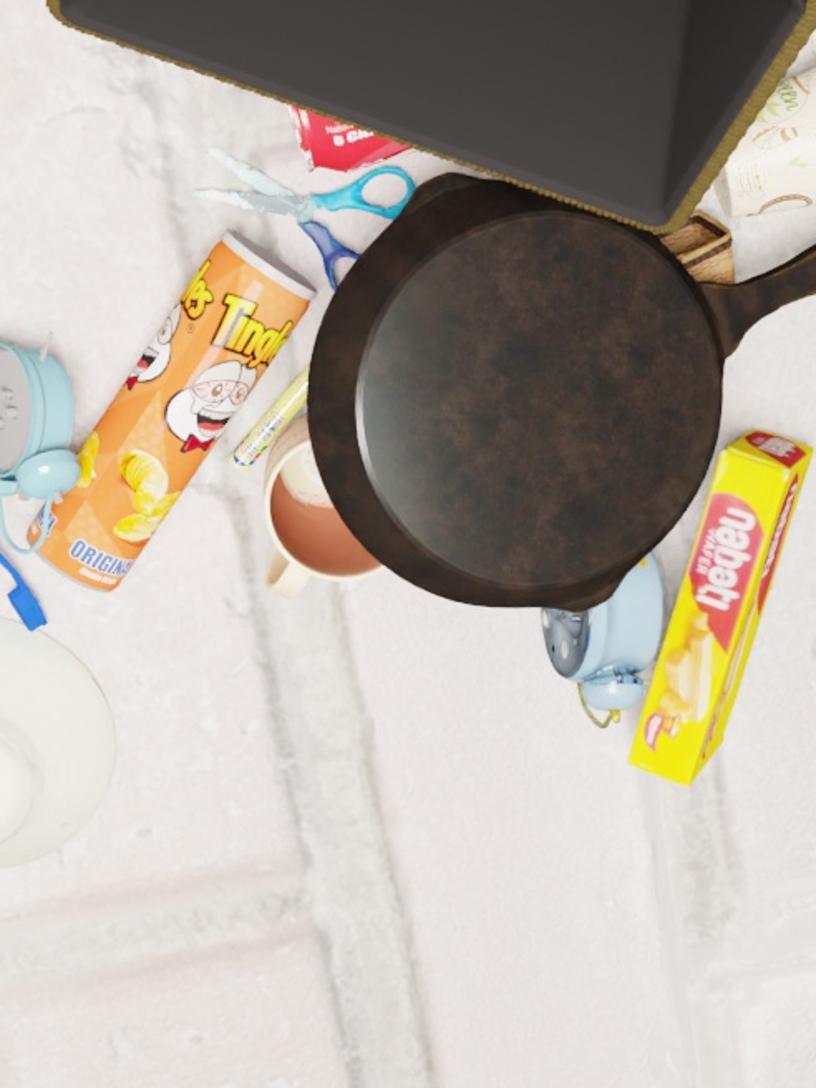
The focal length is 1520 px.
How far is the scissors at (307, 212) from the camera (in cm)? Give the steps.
Opposite edges: (213, 151), (359, 255)
Real size across the line of sight ≈ 10.2 cm
Apparent size = √((359 - 213)² + (255 - 151)²) = 179 px
Distance from the camera = focal length · real size / apparent size = 1520 · 10.2 / 179 = 86.6 cm
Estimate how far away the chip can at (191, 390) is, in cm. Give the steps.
Opposite edges: (271, 262), (61, 571)
Real size across the line of sight ≈ 21.2 cm
Apparent size = √((271 - 61)² + (571 - 262)²) = 374 px
Distance from the camera = focal length · real size / apparent size = 1520 · 21.2 / 374 = 86.2 cm
